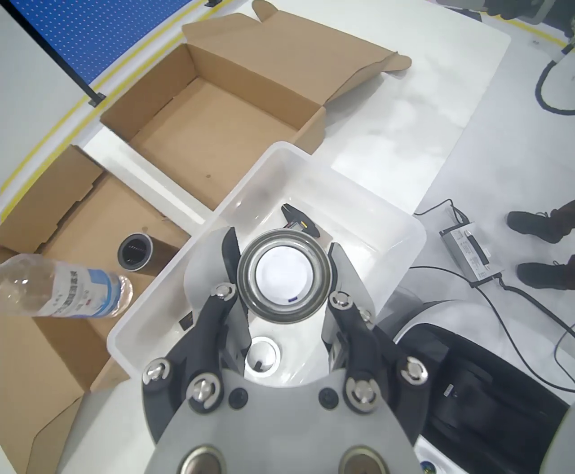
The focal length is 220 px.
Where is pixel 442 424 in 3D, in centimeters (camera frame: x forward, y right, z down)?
(59.1, 47.7, 53.4)

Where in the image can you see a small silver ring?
(263, 354)

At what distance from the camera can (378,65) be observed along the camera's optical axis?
1.063ft

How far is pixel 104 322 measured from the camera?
31.3cm

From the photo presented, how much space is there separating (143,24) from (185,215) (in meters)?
2.539

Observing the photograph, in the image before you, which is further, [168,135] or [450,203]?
[450,203]

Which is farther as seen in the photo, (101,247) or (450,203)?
(450,203)

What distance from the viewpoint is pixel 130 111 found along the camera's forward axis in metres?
0.376

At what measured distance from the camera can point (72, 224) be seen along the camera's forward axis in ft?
1.199

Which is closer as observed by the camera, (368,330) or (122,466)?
(368,330)

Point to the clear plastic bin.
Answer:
(395,214)

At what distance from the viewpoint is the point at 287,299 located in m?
0.105

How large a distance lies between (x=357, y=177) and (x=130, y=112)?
16.65 inches

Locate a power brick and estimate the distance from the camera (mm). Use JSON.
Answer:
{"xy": [470, 251], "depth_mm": 888}

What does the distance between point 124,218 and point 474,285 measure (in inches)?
48.73

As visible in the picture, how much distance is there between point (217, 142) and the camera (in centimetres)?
38.2

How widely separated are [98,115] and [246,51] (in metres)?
2.062

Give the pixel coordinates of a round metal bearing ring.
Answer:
[284,282]

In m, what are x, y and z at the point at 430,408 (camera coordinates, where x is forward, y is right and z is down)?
(0.617, 0.450, 0.495)

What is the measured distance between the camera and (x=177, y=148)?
38.8cm

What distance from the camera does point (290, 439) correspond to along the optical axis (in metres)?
0.051
